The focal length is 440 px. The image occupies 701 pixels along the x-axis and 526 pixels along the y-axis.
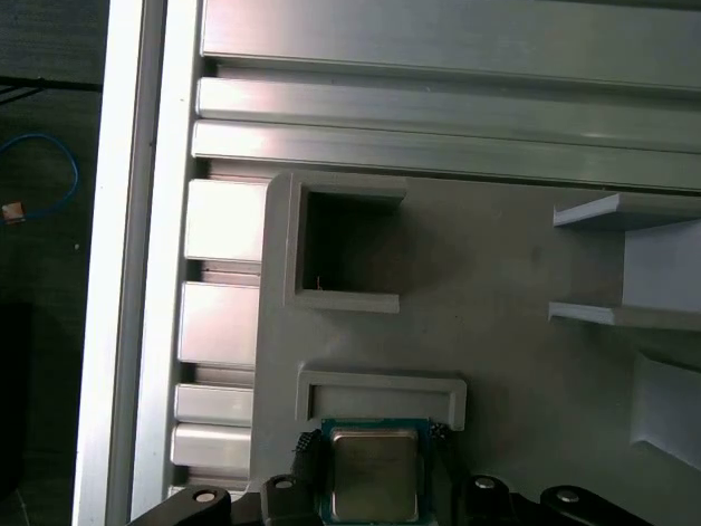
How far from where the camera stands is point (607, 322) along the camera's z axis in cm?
12.8

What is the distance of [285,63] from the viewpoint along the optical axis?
17.3 cm

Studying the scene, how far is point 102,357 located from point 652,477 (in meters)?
0.215

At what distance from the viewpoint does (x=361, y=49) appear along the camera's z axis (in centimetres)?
17.3

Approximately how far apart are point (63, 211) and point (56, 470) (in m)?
0.602

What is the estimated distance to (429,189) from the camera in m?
0.166

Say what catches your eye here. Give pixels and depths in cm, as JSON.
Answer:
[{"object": "cpu", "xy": [373, 476], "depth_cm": 14.2}]

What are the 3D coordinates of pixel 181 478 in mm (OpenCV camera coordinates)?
(-67, 86, 173)

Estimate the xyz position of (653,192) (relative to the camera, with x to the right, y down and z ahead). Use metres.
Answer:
(0.119, -0.028, 0.172)

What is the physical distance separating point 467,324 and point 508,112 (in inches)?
3.33

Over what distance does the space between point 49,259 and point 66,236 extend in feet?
0.219

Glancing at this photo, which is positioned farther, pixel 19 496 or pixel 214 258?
pixel 19 496

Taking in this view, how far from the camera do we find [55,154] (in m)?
1.030

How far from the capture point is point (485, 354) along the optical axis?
16.4 centimetres

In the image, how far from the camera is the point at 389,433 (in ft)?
0.468

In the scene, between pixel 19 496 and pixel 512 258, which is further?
pixel 19 496

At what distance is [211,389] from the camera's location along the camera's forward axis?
0.171m

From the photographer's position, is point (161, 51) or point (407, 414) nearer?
point (407, 414)
